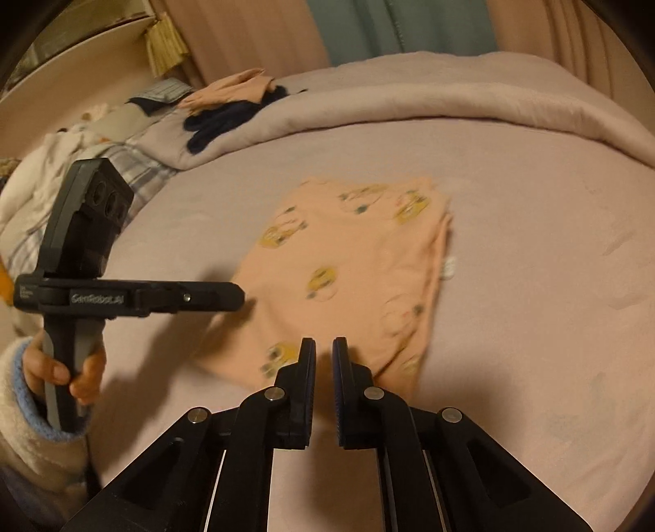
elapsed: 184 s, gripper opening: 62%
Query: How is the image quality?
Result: Slightly soft, with warm indoor light
Query: quick check: the rolled duvet at (450, 107) or the spot at (522, 173) closer to cam?
Result: the spot at (522, 173)
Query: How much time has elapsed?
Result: 184 seconds have elapsed.
Query: Estimate the extra distance from the camera to the small white tag at (448, 268) compared with the spot at (463, 404).
Result: 2.4 inches
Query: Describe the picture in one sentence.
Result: A black gripper points at a folded peach garment with a yellow print on a bed, while a hand at the left holds another black device.
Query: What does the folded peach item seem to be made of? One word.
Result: Fabric
